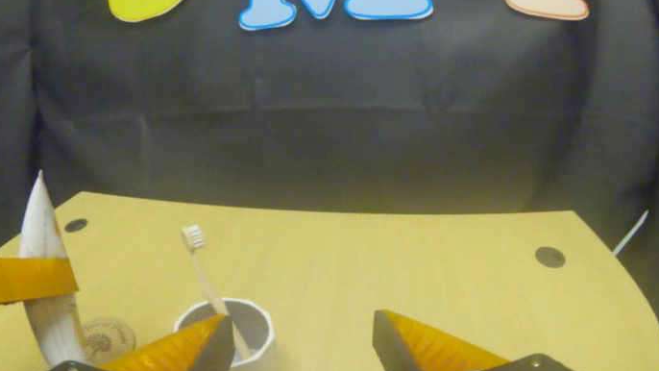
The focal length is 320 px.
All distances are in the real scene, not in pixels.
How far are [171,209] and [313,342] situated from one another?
1.378 ft

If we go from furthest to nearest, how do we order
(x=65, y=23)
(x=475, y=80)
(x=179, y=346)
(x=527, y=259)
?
(x=65, y=23) → (x=475, y=80) → (x=527, y=259) → (x=179, y=346)

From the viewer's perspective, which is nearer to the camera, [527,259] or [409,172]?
[527,259]

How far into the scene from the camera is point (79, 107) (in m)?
0.644

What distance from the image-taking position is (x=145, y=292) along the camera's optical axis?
1.102ft

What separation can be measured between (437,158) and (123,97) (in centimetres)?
72.7

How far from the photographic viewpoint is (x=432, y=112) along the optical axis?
0.502 metres

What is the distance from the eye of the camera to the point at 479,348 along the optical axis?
0.316 feet

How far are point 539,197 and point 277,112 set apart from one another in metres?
0.548

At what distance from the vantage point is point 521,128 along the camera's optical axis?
0.471m

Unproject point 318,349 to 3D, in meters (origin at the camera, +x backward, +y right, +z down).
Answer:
(-0.273, -0.007, 0.188)

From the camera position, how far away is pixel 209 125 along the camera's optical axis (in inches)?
23.55

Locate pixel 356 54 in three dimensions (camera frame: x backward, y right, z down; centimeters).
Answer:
(-48.9, 5.1, -25.5)

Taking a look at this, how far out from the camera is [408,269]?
1.261 feet

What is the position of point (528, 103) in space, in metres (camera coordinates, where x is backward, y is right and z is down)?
(-0.450, 0.358, -0.159)

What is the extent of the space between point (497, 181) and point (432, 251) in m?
0.226

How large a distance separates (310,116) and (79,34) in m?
0.737

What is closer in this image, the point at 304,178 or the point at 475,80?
the point at 475,80

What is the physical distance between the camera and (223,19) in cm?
50.0

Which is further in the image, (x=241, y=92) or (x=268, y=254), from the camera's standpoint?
(x=241, y=92)

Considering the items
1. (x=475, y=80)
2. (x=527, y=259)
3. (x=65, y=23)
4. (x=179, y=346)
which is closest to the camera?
(x=179, y=346)

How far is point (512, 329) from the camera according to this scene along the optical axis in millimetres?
263

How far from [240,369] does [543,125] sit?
1.952ft
